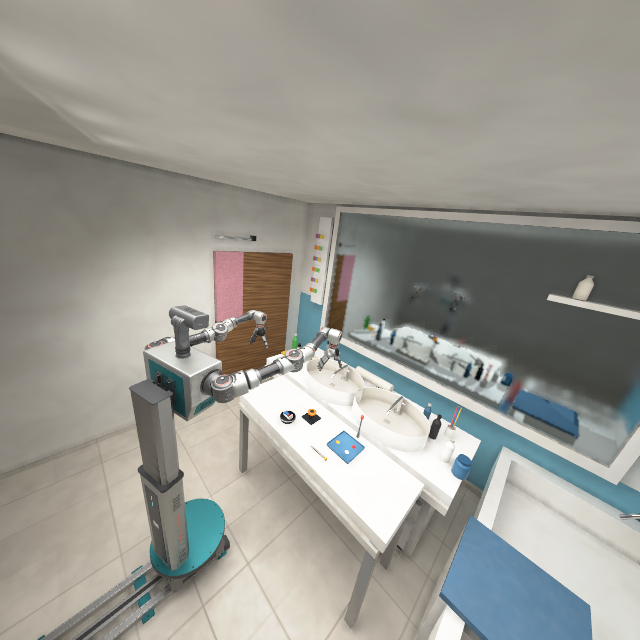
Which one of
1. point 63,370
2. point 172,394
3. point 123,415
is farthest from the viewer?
point 123,415

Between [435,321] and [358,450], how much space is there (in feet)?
4.536

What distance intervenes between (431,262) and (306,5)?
2.182m

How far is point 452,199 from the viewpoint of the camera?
1.731m

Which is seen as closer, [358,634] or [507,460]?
[358,634]

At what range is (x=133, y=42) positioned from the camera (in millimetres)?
499

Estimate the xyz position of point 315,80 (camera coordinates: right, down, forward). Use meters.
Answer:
(-0.010, -0.529, 0.545)

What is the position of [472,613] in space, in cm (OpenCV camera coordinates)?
(70.0, 134.7, 113.2)

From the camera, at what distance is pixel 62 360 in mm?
2074

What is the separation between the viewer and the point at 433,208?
2.271m

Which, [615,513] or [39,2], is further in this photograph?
[615,513]

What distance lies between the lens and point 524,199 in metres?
1.433

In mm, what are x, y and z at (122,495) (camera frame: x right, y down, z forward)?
(-1604, 1425, 2003)

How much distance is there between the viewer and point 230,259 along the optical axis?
274.1 cm

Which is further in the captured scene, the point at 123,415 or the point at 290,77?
the point at 123,415

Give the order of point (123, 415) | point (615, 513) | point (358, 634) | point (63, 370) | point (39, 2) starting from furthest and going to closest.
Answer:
point (123, 415) > point (63, 370) > point (615, 513) > point (358, 634) > point (39, 2)

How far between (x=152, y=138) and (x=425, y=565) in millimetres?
3185

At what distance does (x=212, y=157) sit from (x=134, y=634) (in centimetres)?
271.0

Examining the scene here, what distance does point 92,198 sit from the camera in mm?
1886

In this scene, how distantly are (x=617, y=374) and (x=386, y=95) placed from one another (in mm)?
2217

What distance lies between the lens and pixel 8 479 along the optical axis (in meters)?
2.008

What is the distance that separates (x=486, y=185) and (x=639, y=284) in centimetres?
118.9

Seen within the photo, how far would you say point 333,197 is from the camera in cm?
247.3
